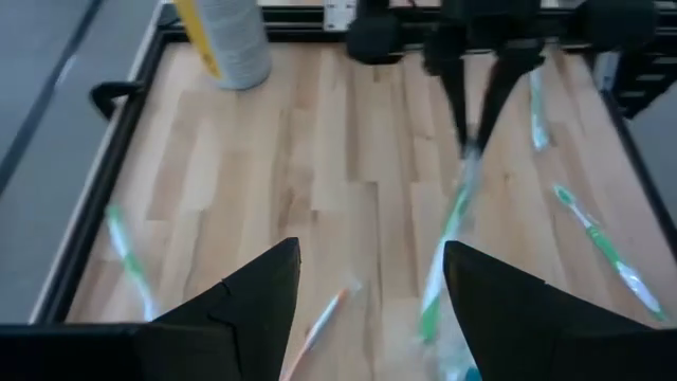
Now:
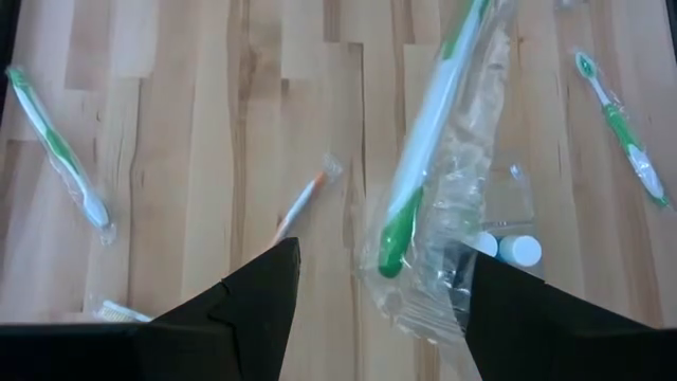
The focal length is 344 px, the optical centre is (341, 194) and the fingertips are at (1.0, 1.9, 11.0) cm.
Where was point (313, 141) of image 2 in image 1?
[337, 261]
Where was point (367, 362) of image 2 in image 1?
out of view
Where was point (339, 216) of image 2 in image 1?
[359, 329]
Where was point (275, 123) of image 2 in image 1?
[306, 245]
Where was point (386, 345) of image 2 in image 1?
out of view
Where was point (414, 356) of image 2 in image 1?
out of view
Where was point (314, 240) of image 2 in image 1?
[337, 353]
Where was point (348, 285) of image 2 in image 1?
out of view
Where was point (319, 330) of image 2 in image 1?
out of view
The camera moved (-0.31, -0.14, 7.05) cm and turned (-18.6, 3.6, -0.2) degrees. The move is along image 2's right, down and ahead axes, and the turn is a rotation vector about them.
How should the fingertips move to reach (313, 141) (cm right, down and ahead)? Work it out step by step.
Same point in image 1: (337, 261)
Lens distortion: small
With the camera's turn undone = (337, 261) rotated by (18.6, -3.6, 0.2) degrees = (315, 148)
Parallax in y = 148 - 141 = 7 px, too small to triangulate
Depth by eye ≈ 35.1 cm
Right of the camera = (x - centre x) · depth / focal length = (313 - 341) · 35.1 / 344 = -2.9 cm
Down from the camera = (y - centre y) · depth / focal length = (141 - 194) · 35.1 / 344 = -5.4 cm
Offset = (right, down, depth) - fingertips = (-2.9, -5.4, 35.1) - (1.0, 1.9, 11.0) = (-3.9, -7.3, 24.1) cm
Between the fingers? no
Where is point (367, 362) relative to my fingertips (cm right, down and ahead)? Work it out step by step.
Same point in image 1: out of view, so can't triangulate
Depth by eye ≈ 31.9 cm
Right of the camera = (x - centre x) · depth / focal length = (367 - 341) · 31.9 / 344 = 2.4 cm
Down from the camera = (y - centre y) · depth / focal length = (362 - 194) · 31.9 / 344 = 15.6 cm
Offset = (right, down, depth) - fingertips = (2.4, 15.6, 31.9) - (1.0, 1.9, 11.0) = (1.4, 13.7, 20.9) cm
Between the fingers? no
